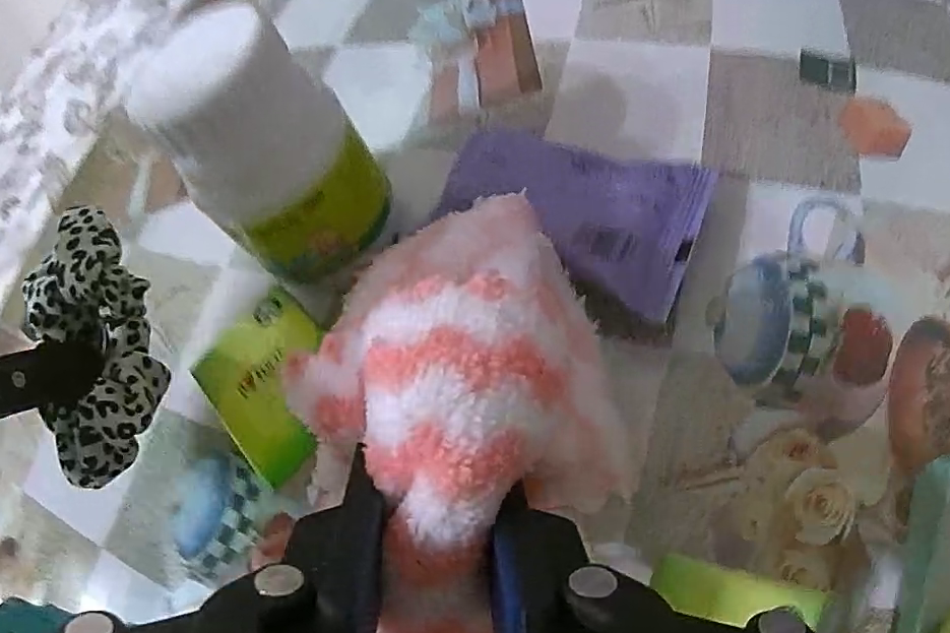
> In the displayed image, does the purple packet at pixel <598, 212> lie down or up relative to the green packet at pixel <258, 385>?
up
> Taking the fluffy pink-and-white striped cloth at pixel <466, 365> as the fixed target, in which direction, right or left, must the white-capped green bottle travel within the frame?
right
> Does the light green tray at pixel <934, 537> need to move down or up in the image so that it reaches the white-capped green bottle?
up
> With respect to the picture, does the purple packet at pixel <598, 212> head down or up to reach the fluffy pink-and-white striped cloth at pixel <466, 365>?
down
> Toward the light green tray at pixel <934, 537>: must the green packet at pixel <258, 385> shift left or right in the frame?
right
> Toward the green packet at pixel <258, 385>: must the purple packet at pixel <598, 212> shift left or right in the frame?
left
